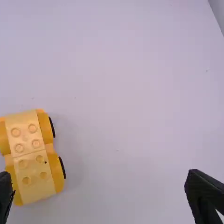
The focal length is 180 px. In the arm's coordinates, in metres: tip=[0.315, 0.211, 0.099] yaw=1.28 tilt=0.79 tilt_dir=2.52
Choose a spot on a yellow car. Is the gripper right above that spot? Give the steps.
Yellow car: at (27, 163)
Going straight down, the gripper lands at: (66, 174)
Error right in the image ≈ -0.042 m
Error up in the image ≈ 0.010 m
Image right, in the arm's axes = (cos(yaw), sin(yaw)) = (cos(1.28), sin(1.28)) = (0.287, 0.958)
Image up, in the arm's axes = (-sin(yaw), cos(yaw)) = (-0.958, 0.287)
Move = error right × image right + error up × image up = -0.042 × (0.287, 0.958) + 0.010 × (-0.958, 0.287) = (-0.022, -0.037) m
New position = tip + move = (0.315, 0.211) + (-0.022, -0.037) = (0.293, 0.174) m
Length of the move = √((-0.022)² + (-0.037)²) = 0.043 m
Lined up (within 0.02 m)? 0.043 ≥ 0.02, so no
